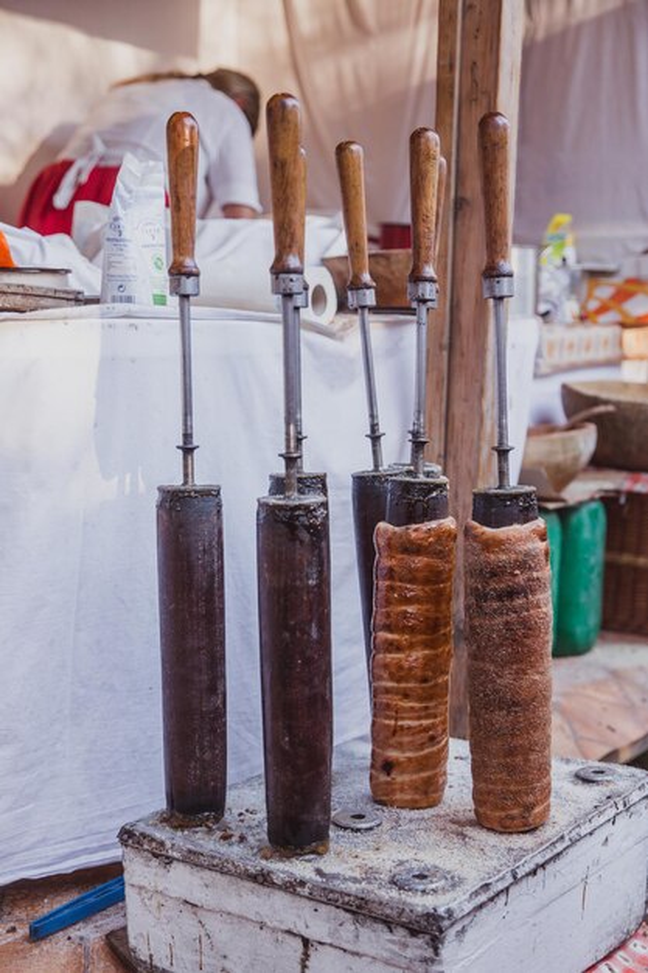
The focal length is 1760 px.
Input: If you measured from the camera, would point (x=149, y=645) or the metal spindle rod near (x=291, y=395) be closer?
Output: The metal spindle rod near (x=291, y=395).
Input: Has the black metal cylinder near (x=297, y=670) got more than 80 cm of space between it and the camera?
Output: Yes.
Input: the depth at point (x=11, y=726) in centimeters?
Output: Approx. 152 cm.
